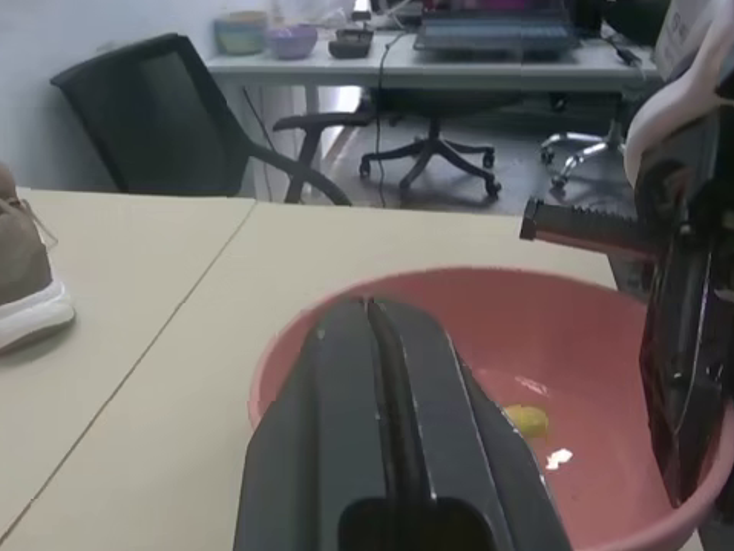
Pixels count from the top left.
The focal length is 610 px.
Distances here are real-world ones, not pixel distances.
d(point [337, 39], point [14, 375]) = 1.10 m
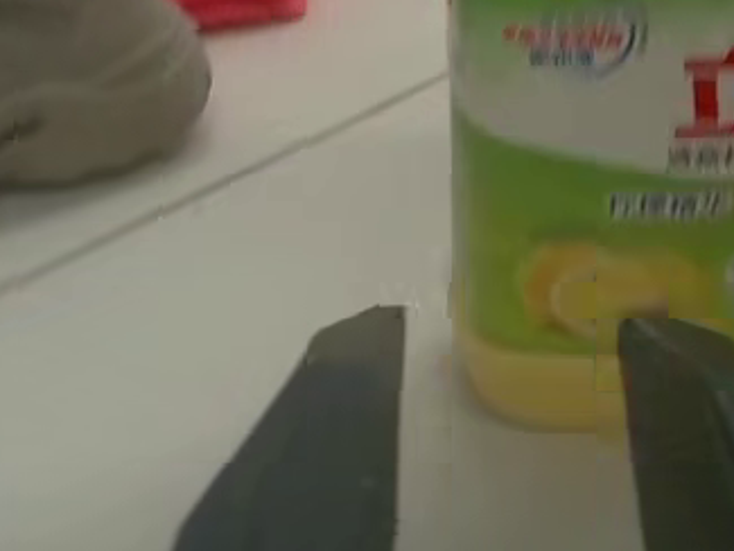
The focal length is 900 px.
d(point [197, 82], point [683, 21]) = 0.21 m
